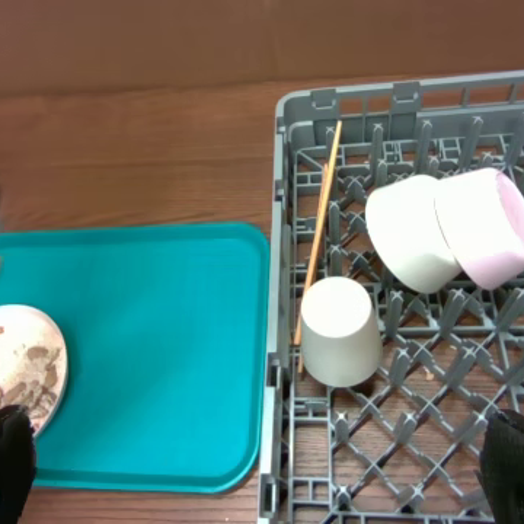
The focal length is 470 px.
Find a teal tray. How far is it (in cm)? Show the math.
Location: (149, 291)
Opposite edges: (118, 229), (118, 488)
Apparent size = 488 - 229 = 259 px
Real size ≈ 30.7 cm
Distance from the camera = focal length × real size / apparent size = 470 × 30.7 / 259 = 55.7 cm
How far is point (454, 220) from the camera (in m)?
0.42
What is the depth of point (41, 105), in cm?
80.4
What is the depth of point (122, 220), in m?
0.64
